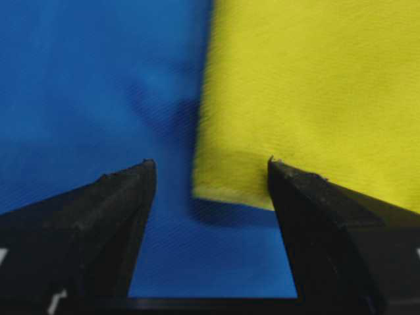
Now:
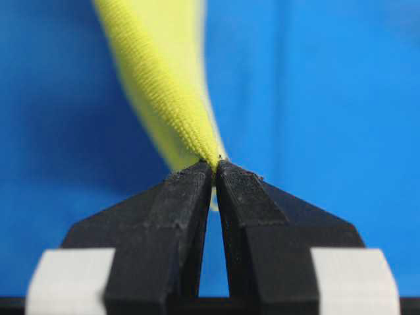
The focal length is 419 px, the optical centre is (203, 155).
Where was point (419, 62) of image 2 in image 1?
out of view
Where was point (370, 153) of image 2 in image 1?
out of view
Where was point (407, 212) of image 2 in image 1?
out of view
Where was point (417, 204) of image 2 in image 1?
out of view
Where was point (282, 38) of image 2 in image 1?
out of view
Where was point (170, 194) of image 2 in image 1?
on the gripper
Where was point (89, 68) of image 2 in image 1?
out of view
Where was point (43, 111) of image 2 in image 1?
out of view
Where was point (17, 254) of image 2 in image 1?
[47, 154]
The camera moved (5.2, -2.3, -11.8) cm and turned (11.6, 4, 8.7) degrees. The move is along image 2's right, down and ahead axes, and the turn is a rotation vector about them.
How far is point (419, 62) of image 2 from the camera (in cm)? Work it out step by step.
Match in image 1: out of view, so can't triangulate
Estimated depth ≈ 38.1 cm
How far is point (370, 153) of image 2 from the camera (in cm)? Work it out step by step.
Match in image 1: out of view, so can't triangulate
Estimated depth ≈ 34.7 cm
